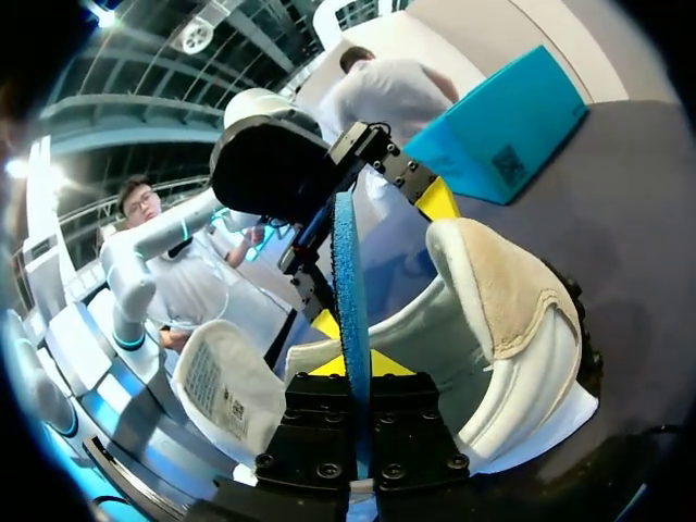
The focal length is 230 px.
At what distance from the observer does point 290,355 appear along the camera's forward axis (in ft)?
0.379

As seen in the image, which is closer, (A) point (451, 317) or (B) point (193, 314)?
(A) point (451, 317)

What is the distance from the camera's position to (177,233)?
45.1 centimetres

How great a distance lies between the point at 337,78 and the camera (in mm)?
1289

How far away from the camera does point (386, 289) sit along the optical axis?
1.268ft

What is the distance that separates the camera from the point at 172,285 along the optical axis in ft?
2.172

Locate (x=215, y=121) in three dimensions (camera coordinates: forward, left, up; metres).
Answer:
(4.222, 3.921, 3.898)

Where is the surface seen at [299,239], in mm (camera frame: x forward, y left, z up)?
(177, 51, 22)

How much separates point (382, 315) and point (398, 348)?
0.211 meters

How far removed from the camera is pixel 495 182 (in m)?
0.245

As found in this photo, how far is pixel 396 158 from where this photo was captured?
0.403ft

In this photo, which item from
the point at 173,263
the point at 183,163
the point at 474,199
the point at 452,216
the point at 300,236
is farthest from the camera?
the point at 183,163

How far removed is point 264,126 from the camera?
0.108m

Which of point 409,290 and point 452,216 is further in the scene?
point 409,290

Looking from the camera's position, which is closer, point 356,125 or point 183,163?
point 356,125

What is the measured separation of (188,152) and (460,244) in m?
6.726

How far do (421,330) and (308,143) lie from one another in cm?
13.6

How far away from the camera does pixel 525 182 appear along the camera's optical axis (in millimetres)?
237

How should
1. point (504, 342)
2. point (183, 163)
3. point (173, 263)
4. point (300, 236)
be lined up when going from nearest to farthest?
1. point (504, 342)
2. point (300, 236)
3. point (173, 263)
4. point (183, 163)

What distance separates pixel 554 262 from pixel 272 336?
91.4cm

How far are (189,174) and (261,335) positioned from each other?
21.654 feet

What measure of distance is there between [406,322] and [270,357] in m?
0.848

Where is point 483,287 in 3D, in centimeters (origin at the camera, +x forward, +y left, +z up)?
(6.0, -3.5, -0.6)
